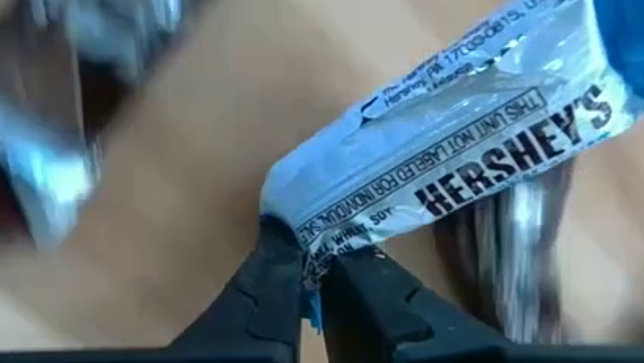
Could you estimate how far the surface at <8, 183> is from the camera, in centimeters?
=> Approximately 8.6 centimeters.
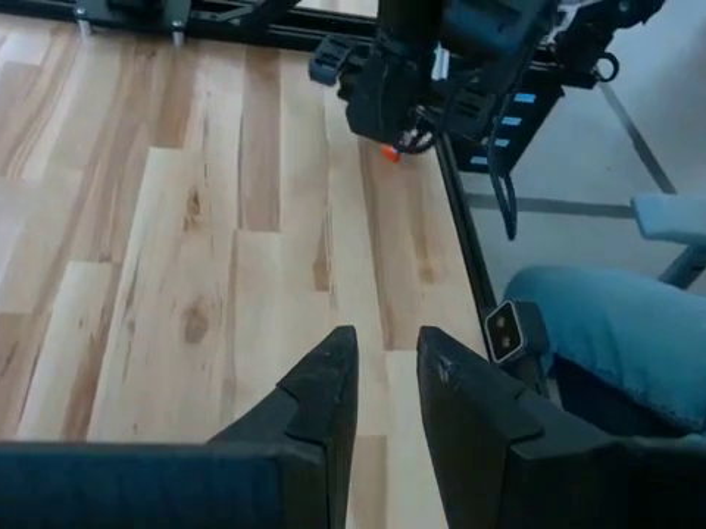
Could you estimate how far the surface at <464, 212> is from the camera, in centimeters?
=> Approximately 52.0 centimeters.
